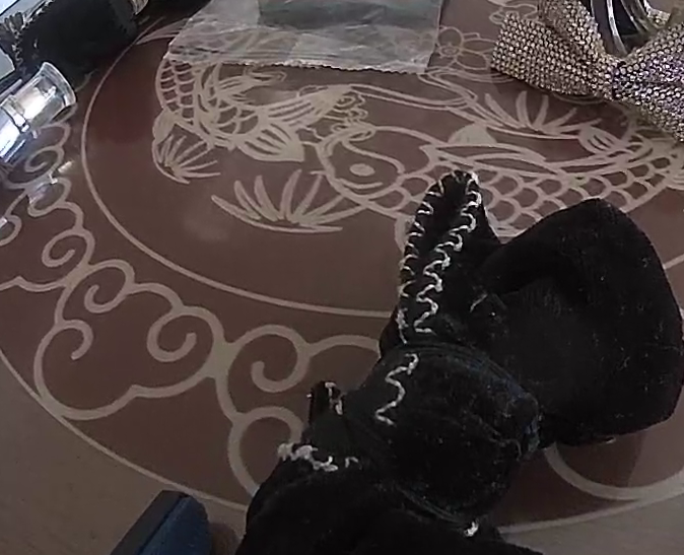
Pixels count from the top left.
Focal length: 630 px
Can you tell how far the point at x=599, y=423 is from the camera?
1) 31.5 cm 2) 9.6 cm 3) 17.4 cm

2)

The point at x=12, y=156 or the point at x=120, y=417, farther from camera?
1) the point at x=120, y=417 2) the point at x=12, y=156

2)

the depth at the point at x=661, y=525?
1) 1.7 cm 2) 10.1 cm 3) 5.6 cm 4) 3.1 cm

2)

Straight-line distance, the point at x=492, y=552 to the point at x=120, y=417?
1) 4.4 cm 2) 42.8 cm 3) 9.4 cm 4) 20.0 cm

3)

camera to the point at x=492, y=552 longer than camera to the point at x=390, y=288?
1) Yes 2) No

2)

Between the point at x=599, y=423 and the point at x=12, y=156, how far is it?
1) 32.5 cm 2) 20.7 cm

2)

